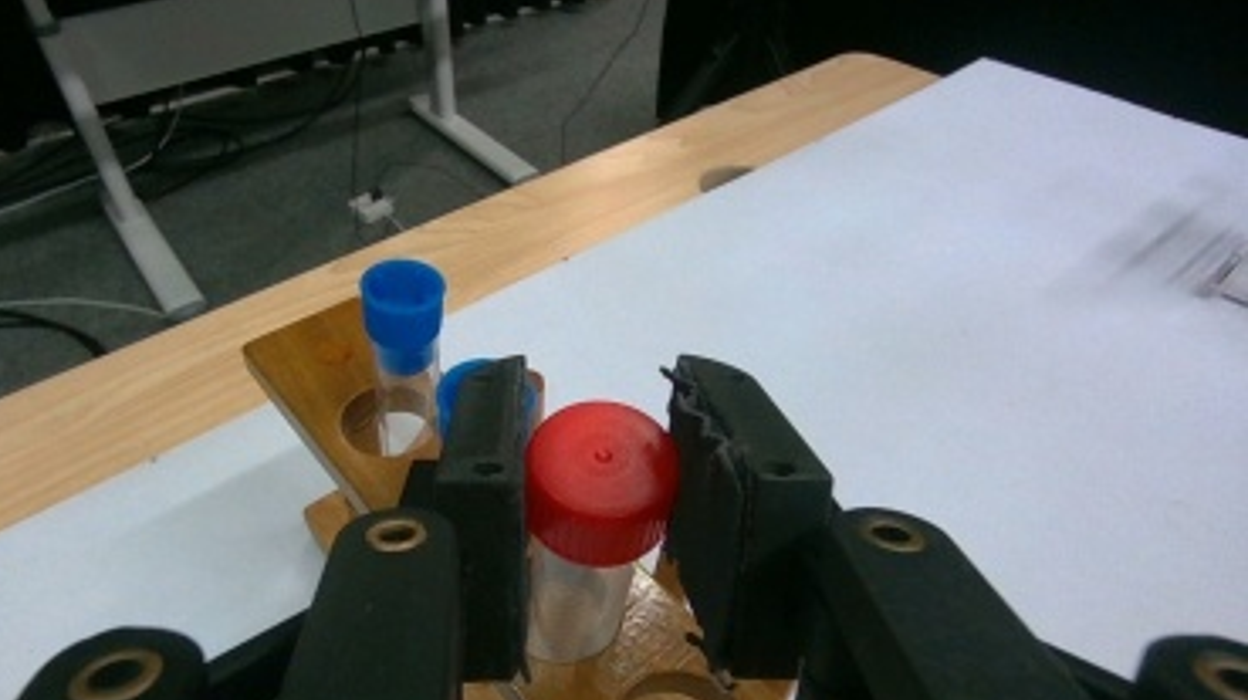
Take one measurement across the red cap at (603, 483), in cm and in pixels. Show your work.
Real size ~ 2.0 cm
Endpoints: (603, 404), (603, 566)
Size in pixels = 566 - 404 = 162 px
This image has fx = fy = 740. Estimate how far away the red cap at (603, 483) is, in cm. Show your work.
Depth = focal length * real size / size in pixels = 740 * 2.0 / 162 = 9.1 cm
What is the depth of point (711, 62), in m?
1.419
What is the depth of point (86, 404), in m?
0.314
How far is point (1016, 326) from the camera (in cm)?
31.9
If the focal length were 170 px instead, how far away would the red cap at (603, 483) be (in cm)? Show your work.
Depth = focal length * real size / size in pixels = 170 * 2.0 / 162 = 2.1 cm
